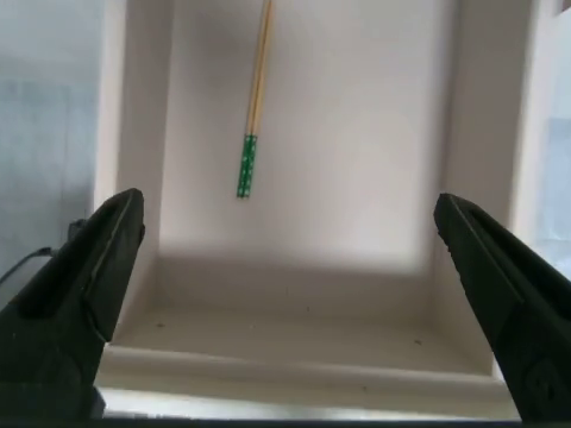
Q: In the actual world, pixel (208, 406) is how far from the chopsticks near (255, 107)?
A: 28.4 centimetres
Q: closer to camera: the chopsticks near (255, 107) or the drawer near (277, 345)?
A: the drawer
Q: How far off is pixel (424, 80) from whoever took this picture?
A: 40.3 centimetres
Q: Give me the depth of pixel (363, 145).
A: 41.1 centimetres
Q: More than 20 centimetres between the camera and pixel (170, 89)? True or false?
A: true
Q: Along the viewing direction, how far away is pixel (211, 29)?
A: 40.0 centimetres
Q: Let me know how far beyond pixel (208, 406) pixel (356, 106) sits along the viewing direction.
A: 13.6 centimetres
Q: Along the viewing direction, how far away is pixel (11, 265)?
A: 74.6 centimetres
